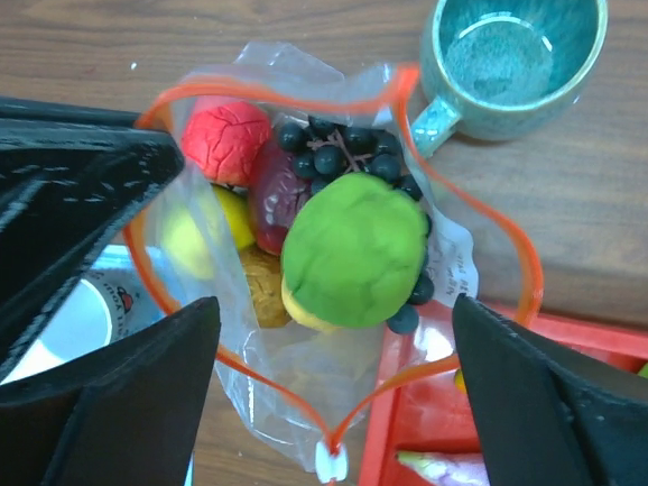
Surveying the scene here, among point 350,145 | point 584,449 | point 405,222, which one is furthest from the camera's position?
point 350,145

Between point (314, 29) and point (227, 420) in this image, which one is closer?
point (314, 29)

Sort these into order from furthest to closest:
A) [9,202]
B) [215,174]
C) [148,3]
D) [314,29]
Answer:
1. [148,3]
2. [314,29]
3. [215,174]
4. [9,202]

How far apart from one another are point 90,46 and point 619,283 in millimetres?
478

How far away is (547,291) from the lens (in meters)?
0.326

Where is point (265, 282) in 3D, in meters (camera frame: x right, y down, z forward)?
(-0.038, 0.026, 0.291)

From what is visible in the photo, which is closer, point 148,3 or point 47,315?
point 47,315

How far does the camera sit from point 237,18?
36.4cm

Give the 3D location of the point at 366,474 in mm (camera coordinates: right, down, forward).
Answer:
(28, 155, 291)

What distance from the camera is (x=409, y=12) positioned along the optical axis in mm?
333

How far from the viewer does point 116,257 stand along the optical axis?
1.310 feet

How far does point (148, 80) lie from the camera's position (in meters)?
0.387

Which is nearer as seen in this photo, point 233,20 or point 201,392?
point 201,392

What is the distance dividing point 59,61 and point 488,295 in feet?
1.396

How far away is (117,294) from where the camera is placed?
325mm

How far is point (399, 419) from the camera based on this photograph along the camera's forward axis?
35.7cm

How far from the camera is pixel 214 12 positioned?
1.208ft

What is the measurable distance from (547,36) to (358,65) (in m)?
0.136

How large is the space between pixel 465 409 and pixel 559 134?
0.727 ft

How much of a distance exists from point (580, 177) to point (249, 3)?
0.954 ft

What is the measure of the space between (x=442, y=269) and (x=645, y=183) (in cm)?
18.3

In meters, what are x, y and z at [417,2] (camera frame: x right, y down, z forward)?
(0.070, -0.180, 0.331)

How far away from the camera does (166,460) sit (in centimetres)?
10.5
